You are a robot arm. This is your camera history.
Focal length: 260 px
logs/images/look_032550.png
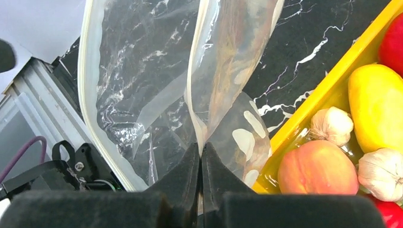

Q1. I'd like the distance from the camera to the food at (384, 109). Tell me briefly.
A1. Around 10 inches.

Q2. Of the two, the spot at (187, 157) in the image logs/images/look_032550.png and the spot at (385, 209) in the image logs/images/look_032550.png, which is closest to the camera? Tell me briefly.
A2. The spot at (187, 157) in the image logs/images/look_032550.png is closest.

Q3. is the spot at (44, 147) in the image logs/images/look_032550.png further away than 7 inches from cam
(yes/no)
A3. Yes

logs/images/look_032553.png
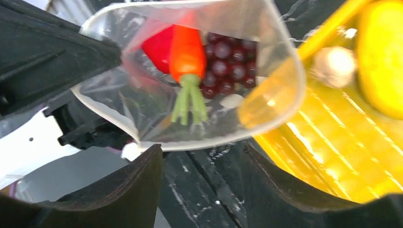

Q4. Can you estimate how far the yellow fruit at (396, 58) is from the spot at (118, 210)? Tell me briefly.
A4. Approximately 11 inches.

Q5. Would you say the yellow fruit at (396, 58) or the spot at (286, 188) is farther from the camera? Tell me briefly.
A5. The more distant is the yellow fruit at (396, 58).

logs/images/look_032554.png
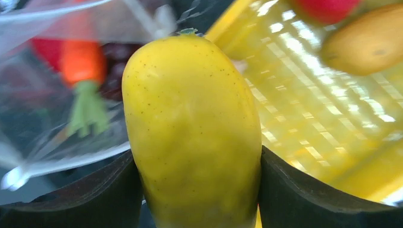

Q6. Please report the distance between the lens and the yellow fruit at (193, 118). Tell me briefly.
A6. The yellow fruit at (193, 118) sits about 4 inches away.

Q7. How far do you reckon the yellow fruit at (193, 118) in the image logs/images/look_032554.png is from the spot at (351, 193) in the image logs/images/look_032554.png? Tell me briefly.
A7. The distance is about 11 inches.

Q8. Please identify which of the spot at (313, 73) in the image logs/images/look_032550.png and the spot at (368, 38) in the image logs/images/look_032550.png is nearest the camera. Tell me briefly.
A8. The spot at (368, 38) in the image logs/images/look_032550.png is in front.

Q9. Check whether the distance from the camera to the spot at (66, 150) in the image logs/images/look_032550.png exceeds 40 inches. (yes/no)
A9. No

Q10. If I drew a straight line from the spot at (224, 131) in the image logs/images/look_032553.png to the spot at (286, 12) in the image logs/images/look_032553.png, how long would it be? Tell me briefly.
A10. Best guess: 8 inches.

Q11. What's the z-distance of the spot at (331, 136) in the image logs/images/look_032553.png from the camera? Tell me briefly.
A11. 13 inches from the camera.

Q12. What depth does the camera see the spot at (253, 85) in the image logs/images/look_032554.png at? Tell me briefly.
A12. I'd say 13 inches.

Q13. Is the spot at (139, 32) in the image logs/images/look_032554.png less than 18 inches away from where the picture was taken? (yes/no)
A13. Yes

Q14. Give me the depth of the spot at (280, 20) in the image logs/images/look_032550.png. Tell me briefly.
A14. Roughly 15 inches from the viewpoint.

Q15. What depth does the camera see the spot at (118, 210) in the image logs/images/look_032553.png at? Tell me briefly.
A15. That's 3 inches.

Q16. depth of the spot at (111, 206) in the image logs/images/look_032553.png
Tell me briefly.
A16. Approximately 3 inches.

